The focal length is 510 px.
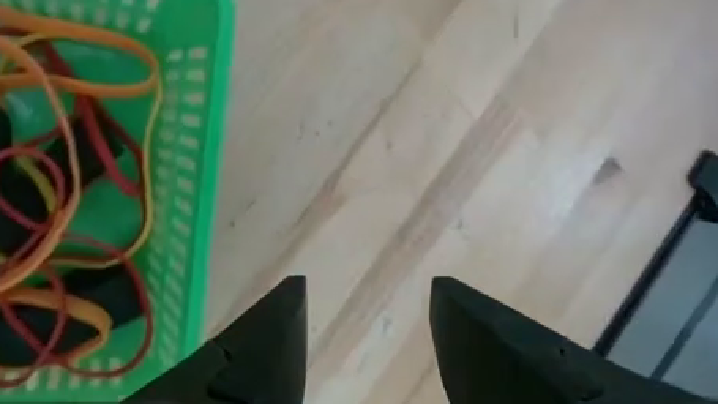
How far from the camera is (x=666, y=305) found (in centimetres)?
38.5

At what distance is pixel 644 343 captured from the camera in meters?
0.382

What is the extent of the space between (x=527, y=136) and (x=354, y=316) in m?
0.137

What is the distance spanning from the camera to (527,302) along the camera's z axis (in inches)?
12.38

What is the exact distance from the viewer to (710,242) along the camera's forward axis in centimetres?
39.4

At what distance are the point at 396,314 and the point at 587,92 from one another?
169mm

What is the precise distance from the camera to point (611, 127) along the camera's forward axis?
318mm

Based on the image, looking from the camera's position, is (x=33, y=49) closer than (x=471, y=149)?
Yes

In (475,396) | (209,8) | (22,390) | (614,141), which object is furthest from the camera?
(614,141)

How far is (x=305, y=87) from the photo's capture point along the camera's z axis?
0.222m

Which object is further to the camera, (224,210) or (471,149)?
(471,149)

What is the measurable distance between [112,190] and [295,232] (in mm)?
81

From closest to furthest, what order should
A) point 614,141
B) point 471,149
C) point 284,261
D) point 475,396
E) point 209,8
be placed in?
point 475,396, point 209,8, point 284,261, point 471,149, point 614,141

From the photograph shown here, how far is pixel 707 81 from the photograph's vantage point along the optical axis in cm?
35.3

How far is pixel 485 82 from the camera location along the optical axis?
0.875 feet

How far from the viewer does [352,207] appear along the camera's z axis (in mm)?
244

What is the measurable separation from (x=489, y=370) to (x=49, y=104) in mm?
168

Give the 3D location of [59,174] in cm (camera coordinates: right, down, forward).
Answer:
(-9.8, -0.9, 16.1)

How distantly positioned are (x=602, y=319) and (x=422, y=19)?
238 mm

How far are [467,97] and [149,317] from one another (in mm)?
182

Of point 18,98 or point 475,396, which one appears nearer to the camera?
point 475,396

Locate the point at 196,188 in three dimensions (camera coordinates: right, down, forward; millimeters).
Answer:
(-51, -4, 157)

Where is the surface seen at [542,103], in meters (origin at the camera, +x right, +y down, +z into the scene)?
(0.100, -0.054, 0.288)
